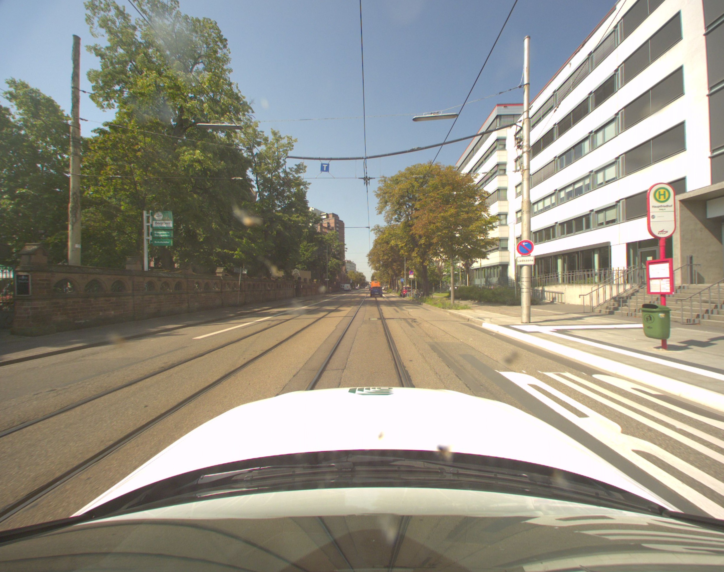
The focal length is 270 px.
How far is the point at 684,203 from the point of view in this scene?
1301 centimetres

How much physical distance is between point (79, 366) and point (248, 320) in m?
7.72

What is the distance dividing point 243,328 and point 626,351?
37.9 ft

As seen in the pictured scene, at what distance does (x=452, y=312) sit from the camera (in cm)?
1547

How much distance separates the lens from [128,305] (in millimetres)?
11760

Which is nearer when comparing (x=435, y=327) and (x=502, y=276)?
(x=435, y=327)

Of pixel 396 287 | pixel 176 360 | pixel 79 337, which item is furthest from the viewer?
pixel 396 287

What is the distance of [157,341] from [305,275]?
146 feet

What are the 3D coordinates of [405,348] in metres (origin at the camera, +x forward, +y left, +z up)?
(6.68, -0.95, -1.57)

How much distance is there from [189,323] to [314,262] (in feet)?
147

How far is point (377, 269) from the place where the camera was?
7754 centimetres

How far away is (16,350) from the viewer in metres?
6.93

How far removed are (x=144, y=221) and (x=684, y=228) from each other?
86.3 feet

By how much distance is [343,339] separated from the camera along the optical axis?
26.2ft

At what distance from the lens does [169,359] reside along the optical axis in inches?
237

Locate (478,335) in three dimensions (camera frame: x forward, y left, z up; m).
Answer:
(8.70, -3.58, -1.63)

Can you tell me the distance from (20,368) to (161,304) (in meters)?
8.49

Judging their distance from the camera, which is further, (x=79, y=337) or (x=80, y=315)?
(x=80, y=315)

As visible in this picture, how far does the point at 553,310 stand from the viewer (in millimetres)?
14503

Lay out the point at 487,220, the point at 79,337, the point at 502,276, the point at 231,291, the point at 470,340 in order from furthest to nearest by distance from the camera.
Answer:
the point at 502,276, the point at 231,291, the point at 487,220, the point at 79,337, the point at 470,340

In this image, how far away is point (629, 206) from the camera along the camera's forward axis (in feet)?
59.9

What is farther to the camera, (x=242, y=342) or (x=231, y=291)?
(x=231, y=291)

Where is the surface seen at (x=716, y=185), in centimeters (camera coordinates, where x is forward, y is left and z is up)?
(1161, -1497, 416)
